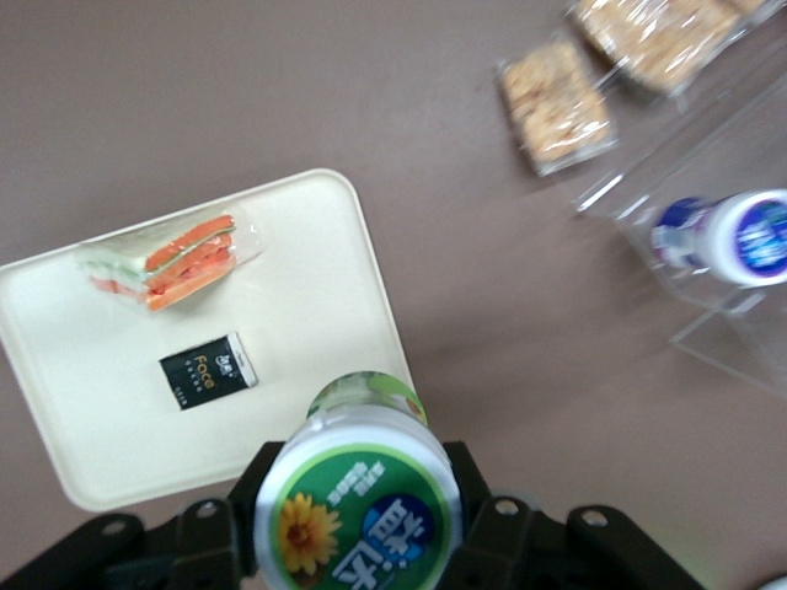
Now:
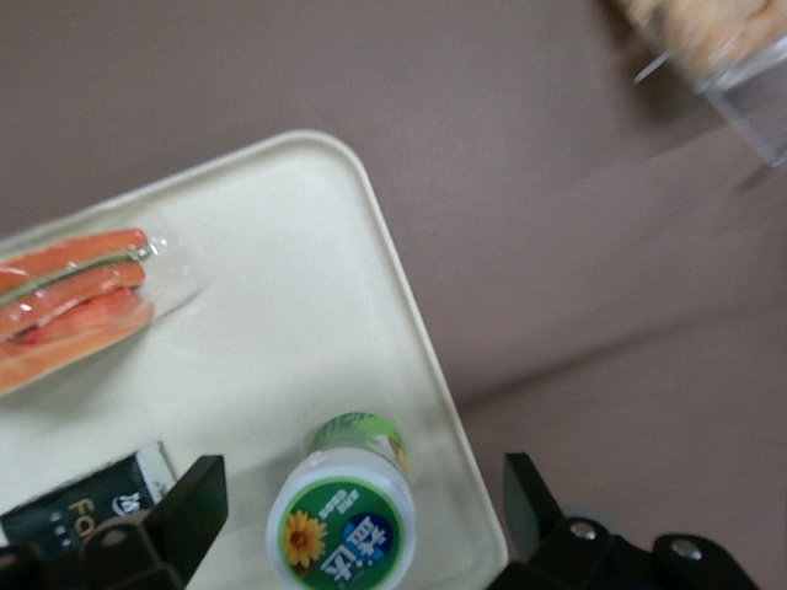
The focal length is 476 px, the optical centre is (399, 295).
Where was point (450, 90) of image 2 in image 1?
[410, 146]
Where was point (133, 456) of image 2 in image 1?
[225, 337]
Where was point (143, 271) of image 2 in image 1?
[231, 238]
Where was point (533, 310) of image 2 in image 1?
[446, 278]
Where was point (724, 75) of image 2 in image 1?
[545, 167]
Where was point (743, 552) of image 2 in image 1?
[550, 420]
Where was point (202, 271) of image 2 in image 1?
[263, 240]
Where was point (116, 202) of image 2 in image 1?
[218, 199]
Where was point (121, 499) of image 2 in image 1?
[220, 357]
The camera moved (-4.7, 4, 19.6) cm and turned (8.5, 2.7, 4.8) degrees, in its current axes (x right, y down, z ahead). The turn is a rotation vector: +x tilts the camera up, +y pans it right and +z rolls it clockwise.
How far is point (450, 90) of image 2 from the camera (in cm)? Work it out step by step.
Match in image 1: (410, 146)
Lens distortion: small
With the camera's turn undone = (410, 146) rotated by (-8.5, -2.7, -4.8) degrees = (378, 221)
Shift in y = 221 − 90 = 131 px
Pixels from centre = 221 − 295 = -74 px
Depth = (focal length × move down − pixels from centre × move ahead) ÷ shift = (476 × 4 − (-74) × 19.6) ÷ 131 = (1904 − (-1450.4)) ÷ 131 = 3354.4 ÷ 131 = 25.6 cm
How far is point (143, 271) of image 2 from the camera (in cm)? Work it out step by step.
Match in image 1: (231, 238)
Lens distortion: small
With the camera's turn undone = (231, 238) rotated by (-8.5, -2.7, -4.8) degrees = (205, 324)
Shift in x = 205 − 143 = 62 px
Pixels from centre = 205 − 399 = -194 px
Depth = (focal length × move right − pixels from centre × move ahead) ÷ shift = (476 × (-4.7) − (-194) × 19.6) ÷ 62 = (-2237.2 − (-3802.4)) ÷ 62 = 1565.2 ÷ 62 = 25.2 cm
